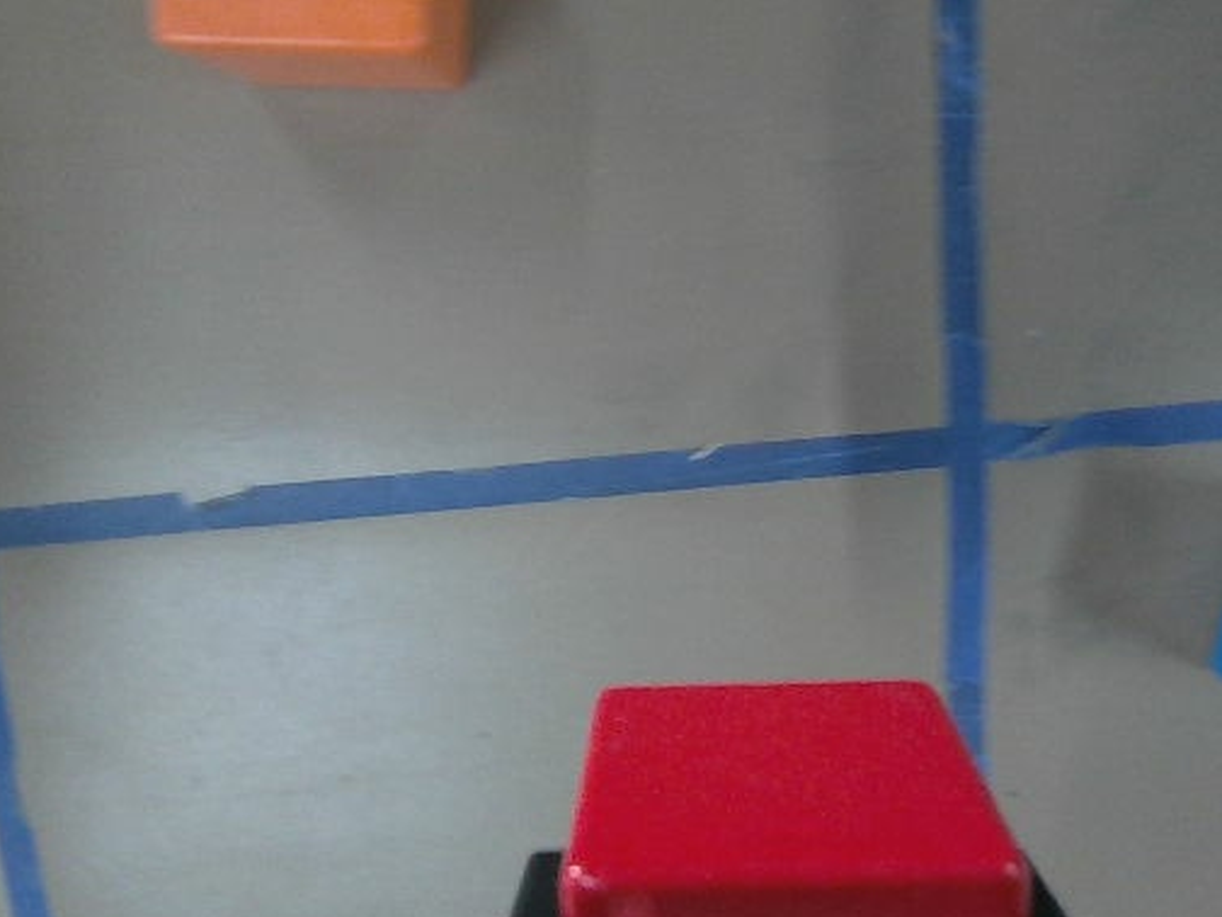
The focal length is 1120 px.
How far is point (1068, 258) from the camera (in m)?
0.268
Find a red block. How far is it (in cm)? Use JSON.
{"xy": [796, 884], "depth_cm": 12.2}
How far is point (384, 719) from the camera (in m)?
0.285
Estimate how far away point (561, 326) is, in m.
0.266
